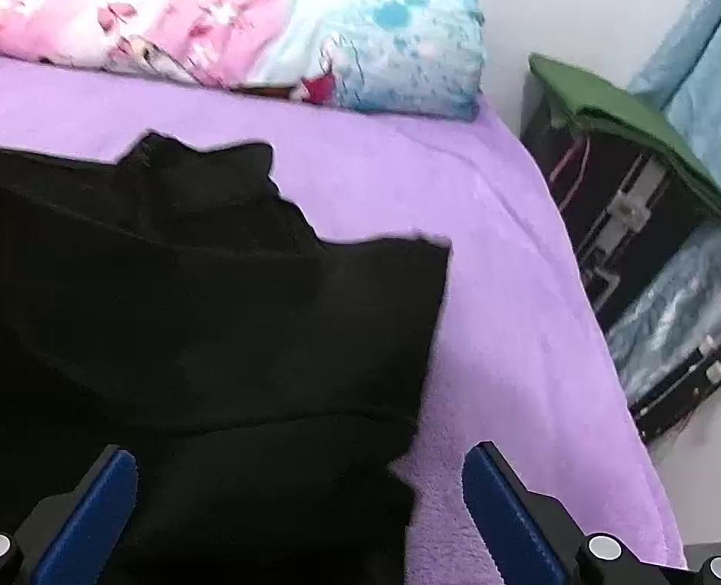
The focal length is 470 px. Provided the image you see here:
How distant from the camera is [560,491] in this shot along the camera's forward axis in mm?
252

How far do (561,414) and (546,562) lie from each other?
0.26 meters

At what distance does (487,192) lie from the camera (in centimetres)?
55.6

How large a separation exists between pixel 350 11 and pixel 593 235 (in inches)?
20.30

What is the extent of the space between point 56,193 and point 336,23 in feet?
1.60

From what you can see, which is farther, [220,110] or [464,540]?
[220,110]

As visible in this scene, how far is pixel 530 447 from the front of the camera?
0.28 metres

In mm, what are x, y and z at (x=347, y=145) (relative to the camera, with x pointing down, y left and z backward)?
(-185, 14, -575)

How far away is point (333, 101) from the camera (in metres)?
0.67

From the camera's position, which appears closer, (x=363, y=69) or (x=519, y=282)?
(x=519, y=282)

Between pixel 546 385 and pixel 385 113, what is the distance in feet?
1.65

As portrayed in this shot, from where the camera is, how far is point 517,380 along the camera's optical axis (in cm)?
32.3

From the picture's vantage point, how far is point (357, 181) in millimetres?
511

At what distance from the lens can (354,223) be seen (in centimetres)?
44.9

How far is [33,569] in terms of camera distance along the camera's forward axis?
55 millimetres

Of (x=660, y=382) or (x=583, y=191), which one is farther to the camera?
(x=583, y=191)

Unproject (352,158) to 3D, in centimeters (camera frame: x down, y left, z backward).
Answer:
(-16.1, 0.7, -55.2)

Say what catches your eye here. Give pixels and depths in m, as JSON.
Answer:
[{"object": "patterned blanket", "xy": [230, 21], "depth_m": 0.626}, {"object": "purple bed sheet", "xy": [501, 243], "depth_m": 0.483}]
